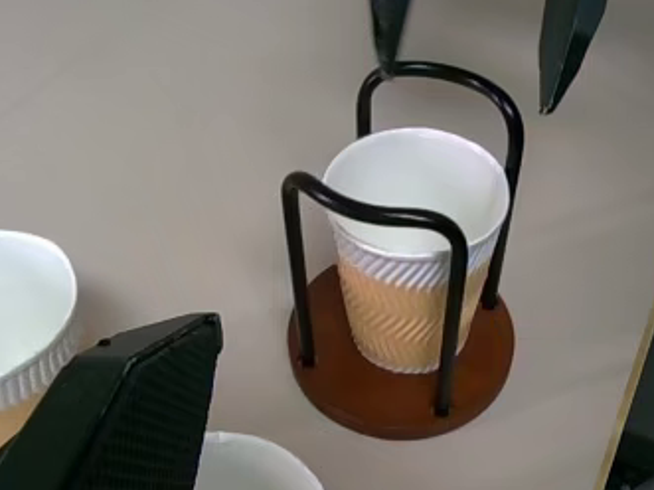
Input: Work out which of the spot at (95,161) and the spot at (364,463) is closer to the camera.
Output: The spot at (364,463).
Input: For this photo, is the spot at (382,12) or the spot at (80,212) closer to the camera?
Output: The nearer one is the spot at (382,12).
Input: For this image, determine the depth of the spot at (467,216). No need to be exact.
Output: It's 0.31 m away.
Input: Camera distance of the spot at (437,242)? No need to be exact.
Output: Approximately 0.28 m.
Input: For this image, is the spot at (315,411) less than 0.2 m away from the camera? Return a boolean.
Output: false
